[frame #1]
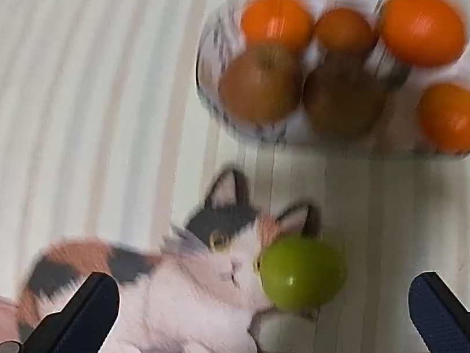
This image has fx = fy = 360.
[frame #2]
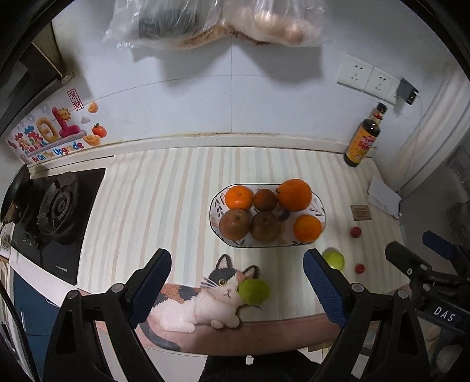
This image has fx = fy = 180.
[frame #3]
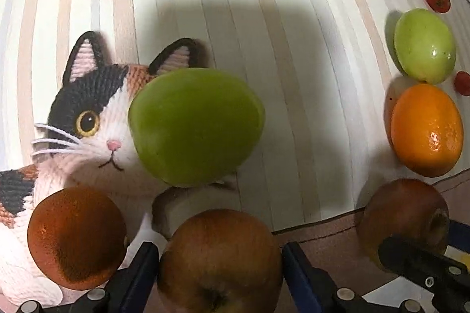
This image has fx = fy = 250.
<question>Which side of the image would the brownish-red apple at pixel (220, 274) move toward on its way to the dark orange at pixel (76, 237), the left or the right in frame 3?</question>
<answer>left</answer>
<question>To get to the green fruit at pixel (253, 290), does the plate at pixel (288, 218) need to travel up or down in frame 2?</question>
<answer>down</answer>
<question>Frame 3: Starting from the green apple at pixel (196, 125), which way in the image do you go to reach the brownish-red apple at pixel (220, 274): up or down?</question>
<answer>down</answer>
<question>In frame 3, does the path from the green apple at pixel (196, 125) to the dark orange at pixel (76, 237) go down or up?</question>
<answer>down</answer>
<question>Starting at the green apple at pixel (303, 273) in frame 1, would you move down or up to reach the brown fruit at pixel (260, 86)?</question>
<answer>up</answer>
